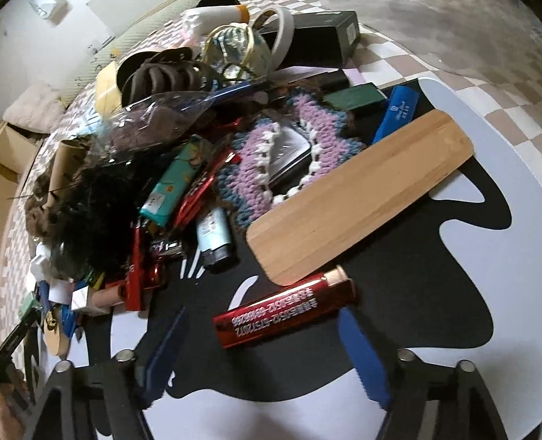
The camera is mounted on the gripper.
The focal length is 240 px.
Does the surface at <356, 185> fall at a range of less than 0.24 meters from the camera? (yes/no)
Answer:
Yes
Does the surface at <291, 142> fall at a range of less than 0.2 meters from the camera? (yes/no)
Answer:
Yes
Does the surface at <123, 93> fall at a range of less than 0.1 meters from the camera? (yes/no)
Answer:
No
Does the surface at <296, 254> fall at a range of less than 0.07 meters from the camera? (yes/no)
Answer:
No
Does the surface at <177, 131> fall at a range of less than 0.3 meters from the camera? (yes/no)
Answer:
Yes
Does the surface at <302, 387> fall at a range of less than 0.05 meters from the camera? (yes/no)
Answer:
No
